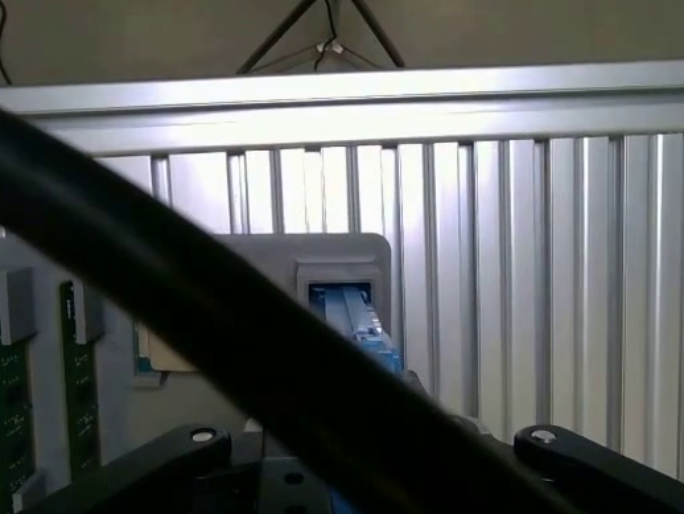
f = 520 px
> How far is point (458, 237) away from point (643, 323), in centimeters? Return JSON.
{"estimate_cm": 11.5}
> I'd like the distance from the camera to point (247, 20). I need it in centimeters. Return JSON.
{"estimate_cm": 106.1}
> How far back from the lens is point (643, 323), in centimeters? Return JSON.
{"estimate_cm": 29.2}
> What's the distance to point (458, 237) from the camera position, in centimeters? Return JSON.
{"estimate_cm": 28.1}
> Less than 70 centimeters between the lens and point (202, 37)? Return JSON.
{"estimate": false}
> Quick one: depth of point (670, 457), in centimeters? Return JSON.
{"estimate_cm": 30.0}
